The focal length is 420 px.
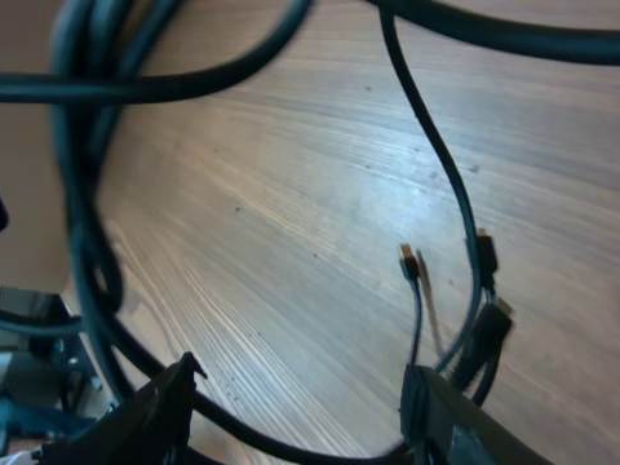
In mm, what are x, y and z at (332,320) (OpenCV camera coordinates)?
(23, 89, 424)

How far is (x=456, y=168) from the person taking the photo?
14.52 inches

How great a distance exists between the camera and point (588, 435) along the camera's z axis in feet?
0.89

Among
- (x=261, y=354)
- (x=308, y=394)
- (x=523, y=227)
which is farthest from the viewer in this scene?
(x=261, y=354)

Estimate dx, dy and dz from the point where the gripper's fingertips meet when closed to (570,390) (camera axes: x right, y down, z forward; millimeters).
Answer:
(177, 72, 188)

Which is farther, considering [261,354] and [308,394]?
[261,354]

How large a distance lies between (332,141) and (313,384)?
10.32 inches

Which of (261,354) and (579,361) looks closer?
(579,361)

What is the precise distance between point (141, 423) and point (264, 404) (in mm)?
430

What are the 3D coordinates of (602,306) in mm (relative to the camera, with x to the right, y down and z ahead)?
(196, 50, 281)

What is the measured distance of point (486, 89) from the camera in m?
0.36

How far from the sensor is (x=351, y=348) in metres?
0.40

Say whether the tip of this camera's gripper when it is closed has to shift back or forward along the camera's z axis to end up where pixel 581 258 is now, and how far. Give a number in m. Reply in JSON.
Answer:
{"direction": "forward", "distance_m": 0.199}

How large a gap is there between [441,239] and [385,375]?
130 millimetres

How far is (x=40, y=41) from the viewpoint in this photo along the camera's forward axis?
0.74 metres

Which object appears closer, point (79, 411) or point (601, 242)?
point (601, 242)

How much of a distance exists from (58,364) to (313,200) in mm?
2293

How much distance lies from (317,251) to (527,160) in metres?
0.22

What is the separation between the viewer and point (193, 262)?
609mm

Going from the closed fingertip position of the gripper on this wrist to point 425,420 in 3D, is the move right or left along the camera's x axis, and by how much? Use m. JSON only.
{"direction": "right", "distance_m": 0.025}

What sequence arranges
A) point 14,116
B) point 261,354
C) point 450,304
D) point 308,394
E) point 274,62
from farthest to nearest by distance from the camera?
point 14,116 > point 274,62 > point 261,354 > point 308,394 > point 450,304

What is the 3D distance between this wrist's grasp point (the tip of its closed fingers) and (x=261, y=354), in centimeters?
40.3

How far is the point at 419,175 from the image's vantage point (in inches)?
15.42

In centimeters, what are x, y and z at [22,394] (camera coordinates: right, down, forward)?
(-158.9, 89.7, 226.8)

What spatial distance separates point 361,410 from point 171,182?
48.9 centimetres

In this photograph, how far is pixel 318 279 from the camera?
446 mm

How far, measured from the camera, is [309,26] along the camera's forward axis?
0.54 metres
